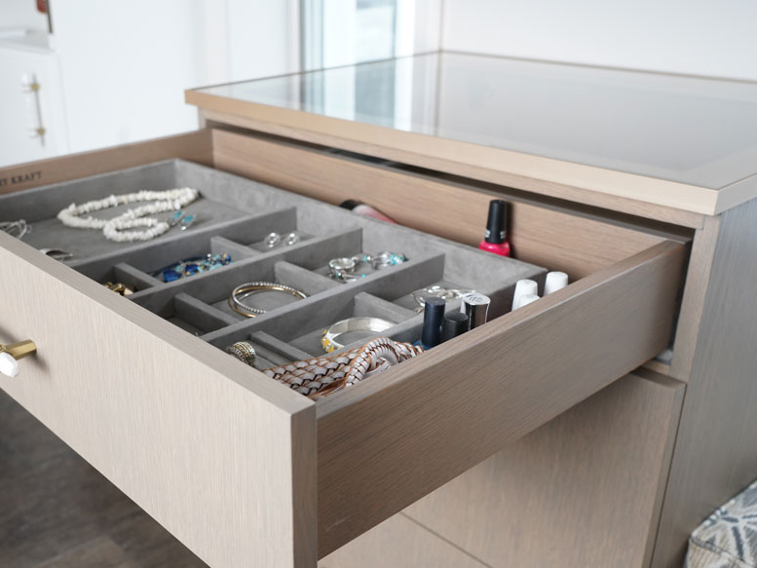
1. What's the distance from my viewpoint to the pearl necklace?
Roughly 1.37 m.
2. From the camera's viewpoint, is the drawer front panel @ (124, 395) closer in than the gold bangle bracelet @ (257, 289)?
Yes.
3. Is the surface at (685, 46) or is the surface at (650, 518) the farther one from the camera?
The surface at (685, 46).
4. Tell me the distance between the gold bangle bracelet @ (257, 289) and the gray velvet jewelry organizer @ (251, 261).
Roughly 0.03 m.
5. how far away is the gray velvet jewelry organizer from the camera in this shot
Roughly 1.21 m.
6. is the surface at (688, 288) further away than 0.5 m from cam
Yes.
